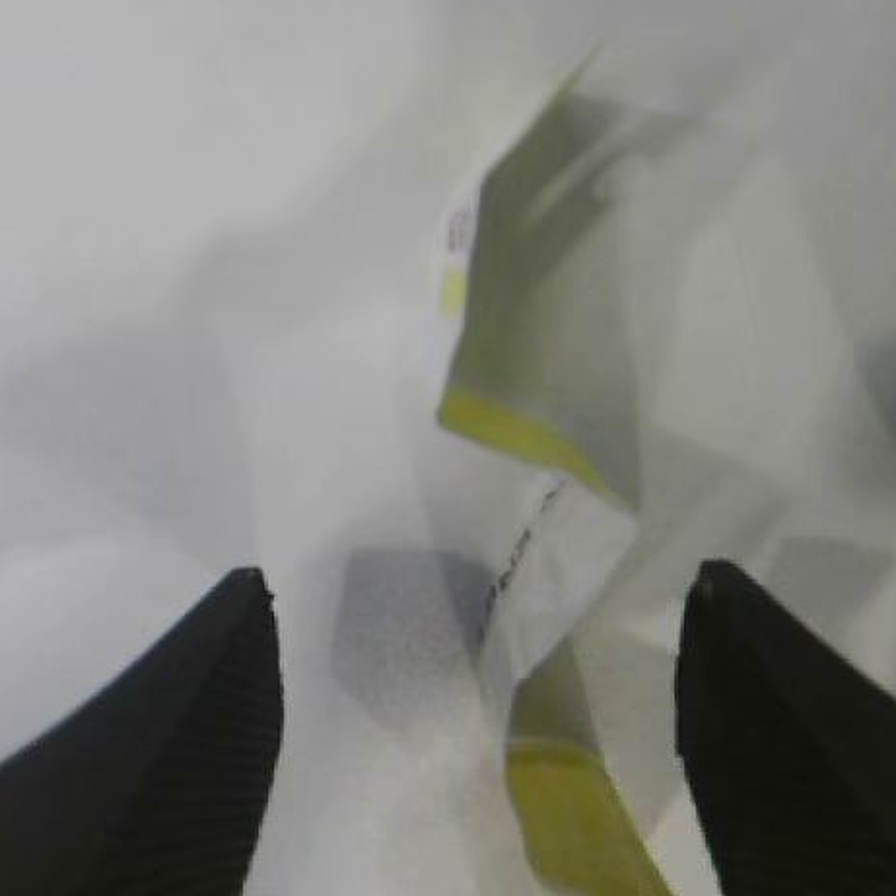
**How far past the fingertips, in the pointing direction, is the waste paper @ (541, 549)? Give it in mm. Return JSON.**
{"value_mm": 15}

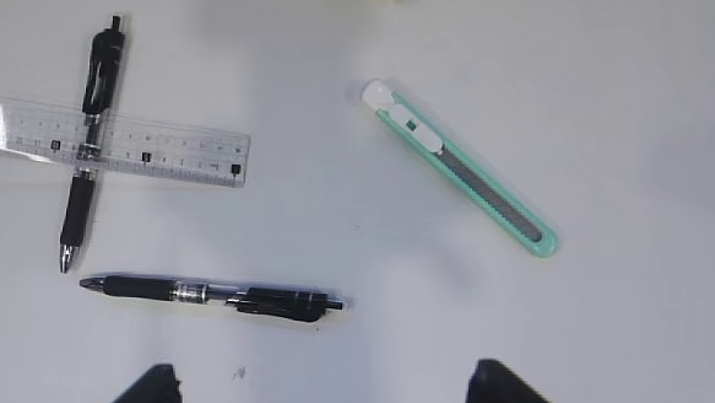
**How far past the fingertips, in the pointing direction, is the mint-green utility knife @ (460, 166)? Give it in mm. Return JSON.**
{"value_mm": 200}

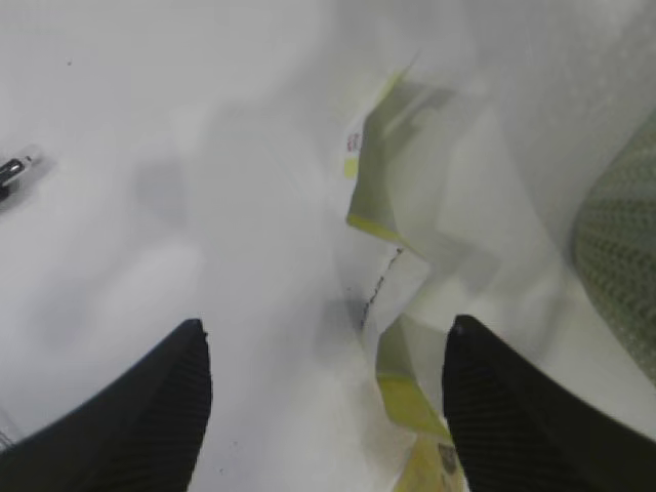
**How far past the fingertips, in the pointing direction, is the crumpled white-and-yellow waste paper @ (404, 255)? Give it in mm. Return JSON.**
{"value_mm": 42}

